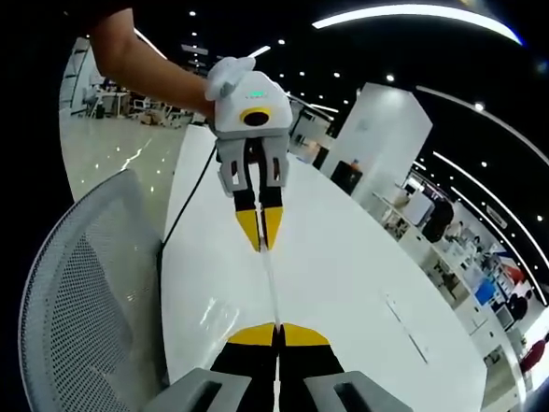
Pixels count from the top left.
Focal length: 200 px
Q: If you measured from the camera, would the spot at pixel <333, 163> or the spot at pixel <213, 217> be closer?
1: the spot at pixel <213, 217> 2: the spot at pixel <333, 163>
A: 1
Q: Which is the more distant of the spot at pixel <241, 343> and the spot at pixel <362, 135>?
1: the spot at pixel <241, 343> 2: the spot at pixel <362, 135>
A: 2
Q: Which one is less deep in the scene, the spot at pixel <424, 325> or the spot at pixel <382, 106>?
1: the spot at pixel <382, 106> 2: the spot at pixel <424, 325>
A: 2
